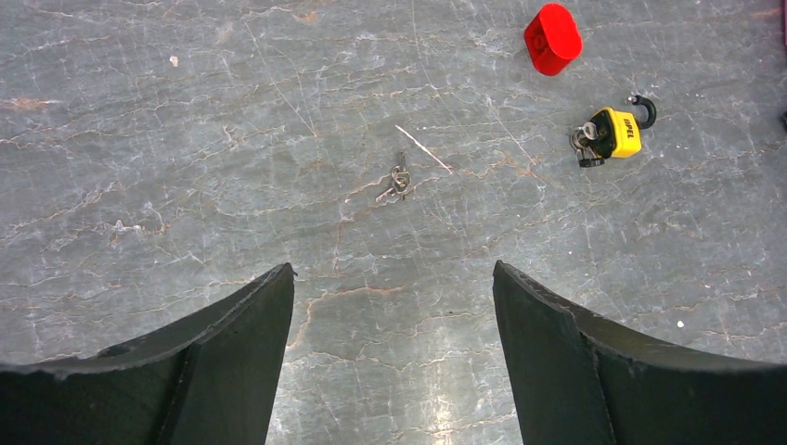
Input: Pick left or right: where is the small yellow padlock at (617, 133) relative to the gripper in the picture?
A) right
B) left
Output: A
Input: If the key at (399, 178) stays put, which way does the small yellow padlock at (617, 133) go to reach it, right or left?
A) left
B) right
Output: A
